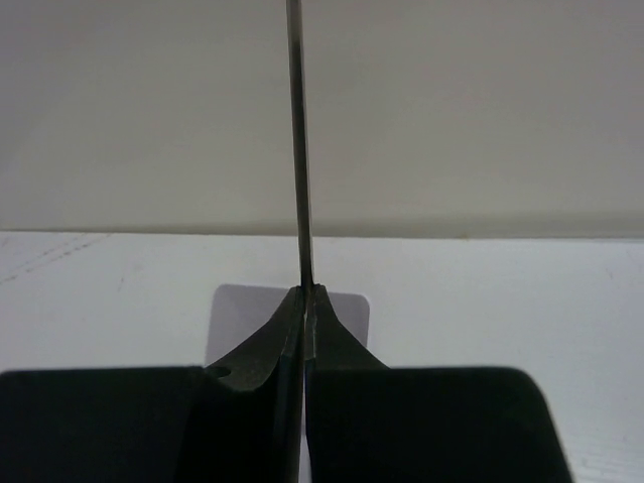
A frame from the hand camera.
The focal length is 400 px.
[request] How far does the camera sit from the point at [201, 217]?
[reply] 42.8 centimetres
[request] Which is at a greater distance from the camera, the point at [210, 155] or the point at [596, 103]?
[reply] the point at [210, 155]
[request] Please tell me the depth of the point at [138, 108] as seen from the camera.
[reply] 31.5 centimetres
[request] distance the chopstick near [296, 130] and the point at [138, 108]
[reply] 12.7 centimetres
